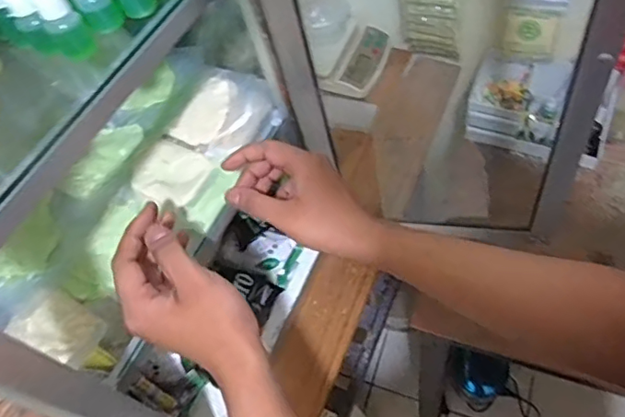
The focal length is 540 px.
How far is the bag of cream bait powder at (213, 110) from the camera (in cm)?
58.0
